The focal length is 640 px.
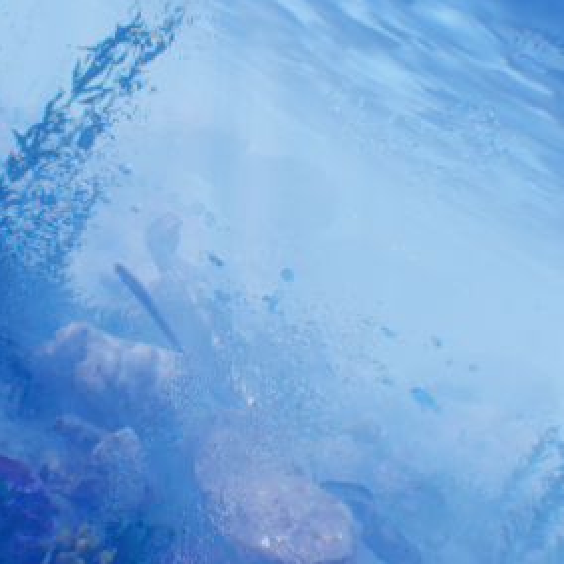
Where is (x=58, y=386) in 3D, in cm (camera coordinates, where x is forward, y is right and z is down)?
(1371, -493, 223)

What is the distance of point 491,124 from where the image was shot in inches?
938

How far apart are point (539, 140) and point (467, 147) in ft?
21.3

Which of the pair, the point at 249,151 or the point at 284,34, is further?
the point at 249,151

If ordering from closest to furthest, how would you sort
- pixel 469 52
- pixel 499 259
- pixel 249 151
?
pixel 469 52
pixel 249 151
pixel 499 259

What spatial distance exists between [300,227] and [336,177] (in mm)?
33133

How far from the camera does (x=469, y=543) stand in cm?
1964

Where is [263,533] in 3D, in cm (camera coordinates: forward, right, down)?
(1147, -40, 426)

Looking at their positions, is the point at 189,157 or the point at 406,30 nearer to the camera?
the point at 406,30

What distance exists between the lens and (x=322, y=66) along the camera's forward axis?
2917cm

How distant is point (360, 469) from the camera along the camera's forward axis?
789 inches

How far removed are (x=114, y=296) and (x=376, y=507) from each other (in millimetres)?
11820

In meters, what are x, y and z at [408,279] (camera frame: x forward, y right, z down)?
(60.95, 11.35, -0.60)

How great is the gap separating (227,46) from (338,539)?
32.2m

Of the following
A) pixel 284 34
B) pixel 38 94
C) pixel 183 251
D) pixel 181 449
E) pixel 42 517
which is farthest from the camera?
pixel 38 94

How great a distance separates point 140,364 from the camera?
13577 millimetres

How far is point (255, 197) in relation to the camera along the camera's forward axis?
4397 centimetres

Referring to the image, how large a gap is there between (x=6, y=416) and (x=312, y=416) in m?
11.8

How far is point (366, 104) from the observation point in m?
31.6

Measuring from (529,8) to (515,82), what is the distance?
4677 millimetres

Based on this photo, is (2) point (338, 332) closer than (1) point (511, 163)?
No

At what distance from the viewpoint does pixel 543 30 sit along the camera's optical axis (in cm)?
1495

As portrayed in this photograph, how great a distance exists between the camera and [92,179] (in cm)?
3316
